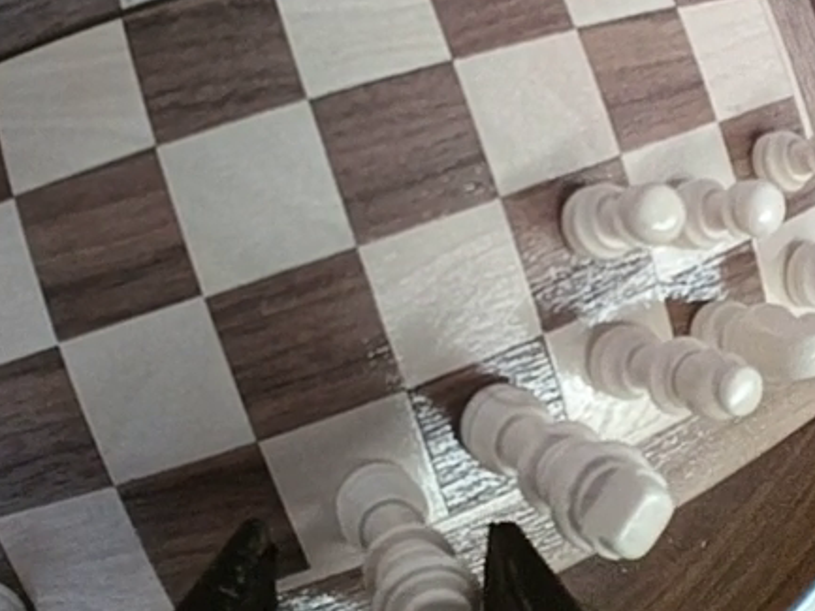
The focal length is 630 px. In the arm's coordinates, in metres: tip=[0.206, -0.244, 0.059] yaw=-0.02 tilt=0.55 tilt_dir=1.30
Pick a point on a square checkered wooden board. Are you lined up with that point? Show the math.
Square checkered wooden board: pixel (196, 83)
Going straight down, the gripper lands at: (382, 550)
Gap right in the image ≈ -0.034 m
Gap up in the image ≈ 0.082 m
Image right, in the arm's axes = (cos(yaw), sin(yaw)) = (cos(-0.02), sin(-0.02)) = (1.000, -0.020)
Image up, in the arm's axes = (-sin(yaw), cos(yaw)) = (0.020, 1.000)
Move = gap right × image right + gap up × image up = -0.034 × (1.000, -0.020) + 0.082 × (0.020, 1.000) = (-0.032, 0.083) m
Target = tip + move = (0.206, -0.244) + (-0.032, 0.083) = (0.174, -0.161) m
Length of the move = √((-0.032)² + 0.083²) = 0.089 m
Lined up (within 0.02 m)? 0.089 ≥ 0.02, so no
